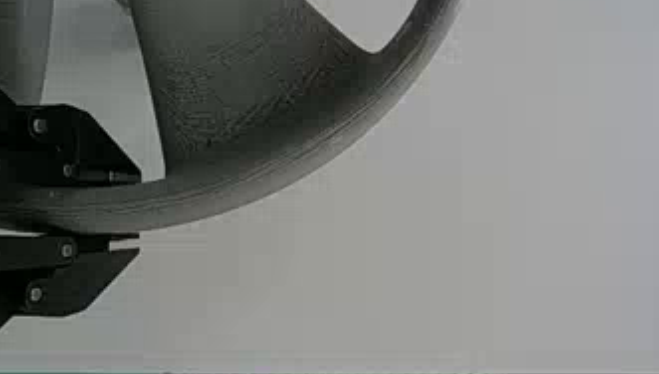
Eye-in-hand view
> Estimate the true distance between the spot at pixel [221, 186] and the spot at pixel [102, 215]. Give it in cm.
3.4 cm
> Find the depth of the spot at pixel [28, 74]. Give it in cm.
15.3 cm
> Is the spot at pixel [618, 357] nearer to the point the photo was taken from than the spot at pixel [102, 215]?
no
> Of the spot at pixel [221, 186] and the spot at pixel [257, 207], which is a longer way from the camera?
the spot at pixel [257, 207]
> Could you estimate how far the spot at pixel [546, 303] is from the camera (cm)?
37.8 cm
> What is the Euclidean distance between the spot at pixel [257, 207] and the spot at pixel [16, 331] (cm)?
21.0 cm
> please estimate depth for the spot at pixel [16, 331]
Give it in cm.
31.6 cm
